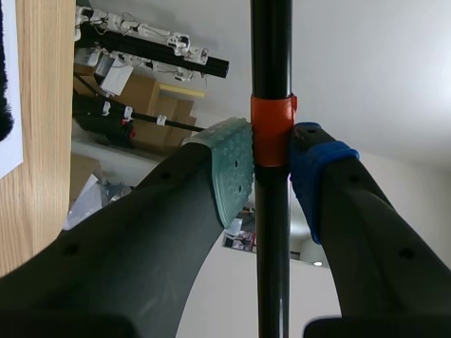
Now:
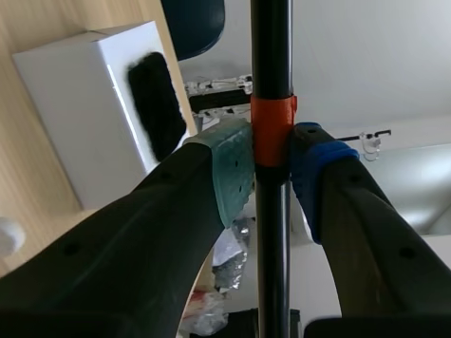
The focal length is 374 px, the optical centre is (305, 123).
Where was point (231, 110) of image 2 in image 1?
[150, 64]
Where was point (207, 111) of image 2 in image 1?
[122, 54]
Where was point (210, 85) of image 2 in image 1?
[135, 28]
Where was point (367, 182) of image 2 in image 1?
on the gripper
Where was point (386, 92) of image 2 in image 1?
[320, 110]
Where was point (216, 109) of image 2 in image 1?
[133, 56]
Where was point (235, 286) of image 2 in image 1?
hidden
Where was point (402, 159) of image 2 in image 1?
hidden
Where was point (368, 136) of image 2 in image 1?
hidden
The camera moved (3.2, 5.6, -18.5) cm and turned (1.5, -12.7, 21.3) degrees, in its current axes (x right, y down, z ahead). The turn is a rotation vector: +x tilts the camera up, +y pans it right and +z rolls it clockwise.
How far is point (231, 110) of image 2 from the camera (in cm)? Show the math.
Match in image 1: (150, 64)
Lens distortion: small
With the camera's turn undone = (150, 64) rotated by (-1.5, 12.7, -21.3) degrees = (231, 119)
Disparity in y = 119 - 110 = 9 px, too small to triangulate
Depth by eye: about 216.7 cm
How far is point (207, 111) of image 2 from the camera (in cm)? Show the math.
Match in image 1: (122, 54)
Lens distortion: small
With the camera's turn undone = (122, 54) rotated by (-1.5, 12.7, -21.3) degrees = (205, 120)
Disparity in y = 120 - 111 = 9 px, too small to triangulate
Depth by eye: about 217.1 cm
